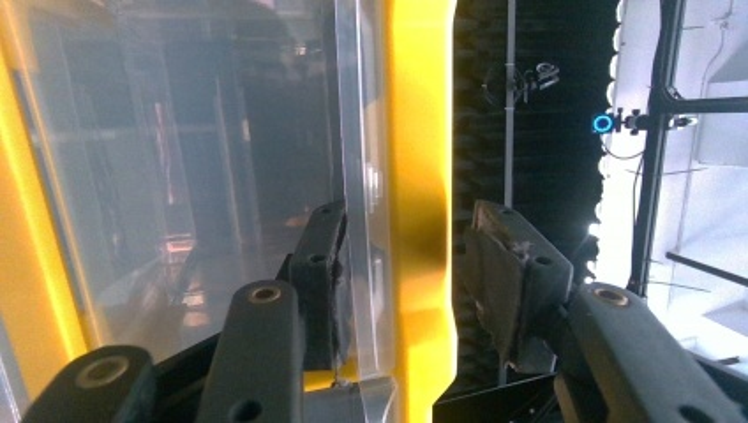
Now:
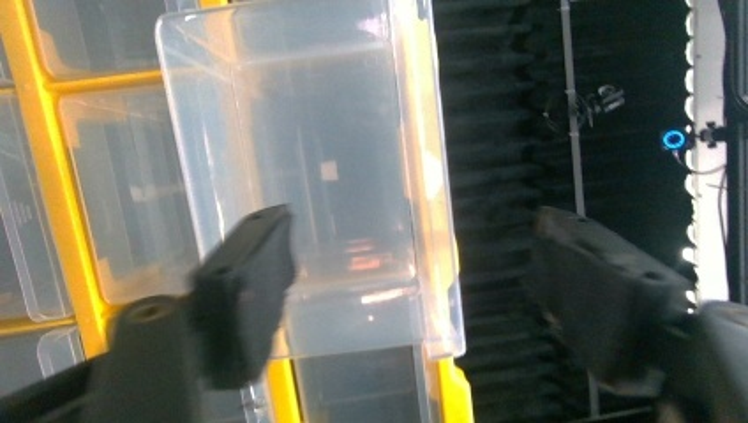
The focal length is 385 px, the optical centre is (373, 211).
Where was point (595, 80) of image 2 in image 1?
[533, 55]
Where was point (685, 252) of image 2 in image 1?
[591, 227]
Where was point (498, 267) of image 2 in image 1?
hidden
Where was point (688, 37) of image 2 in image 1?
[617, 23]
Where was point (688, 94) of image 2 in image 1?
[611, 79]
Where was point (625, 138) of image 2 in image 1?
[554, 116]
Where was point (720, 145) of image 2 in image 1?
[641, 133]
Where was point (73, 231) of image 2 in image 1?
out of view
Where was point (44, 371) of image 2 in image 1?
out of view
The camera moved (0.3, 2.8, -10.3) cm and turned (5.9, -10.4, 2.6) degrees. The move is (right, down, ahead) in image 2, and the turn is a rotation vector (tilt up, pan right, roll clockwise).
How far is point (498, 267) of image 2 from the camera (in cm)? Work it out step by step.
In image 1: hidden, so can't triangulate
Estimated depth ≈ 230.3 cm
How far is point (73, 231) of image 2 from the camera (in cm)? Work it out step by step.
In image 1: out of view, so can't triangulate
Estimated depth ≈ 19.7 cm
